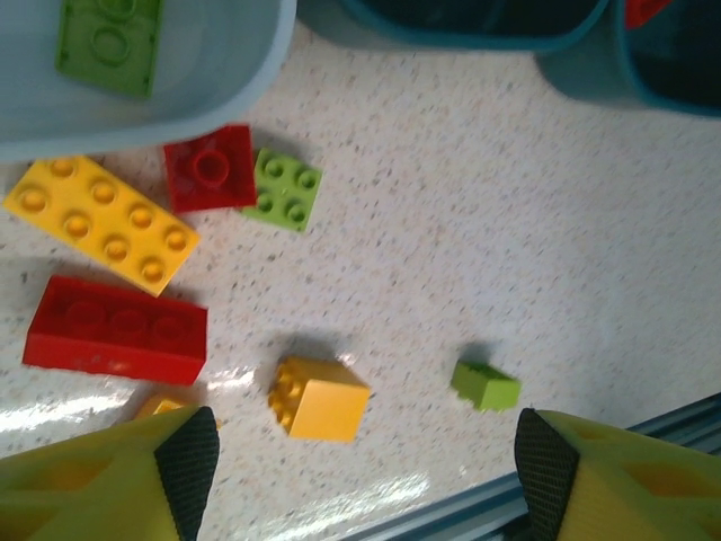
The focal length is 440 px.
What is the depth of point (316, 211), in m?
0.230
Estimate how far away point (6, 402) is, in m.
0.184
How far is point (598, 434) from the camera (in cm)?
7.6
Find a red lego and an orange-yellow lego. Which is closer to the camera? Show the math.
Red lego: at (91, 327), depth: about 16.8 cm
Orange-yellow lego: at (319, 399), depth: about 21.8 cm
Compare the depths: 16.8 < 21.8
Closer to the camera: red lego
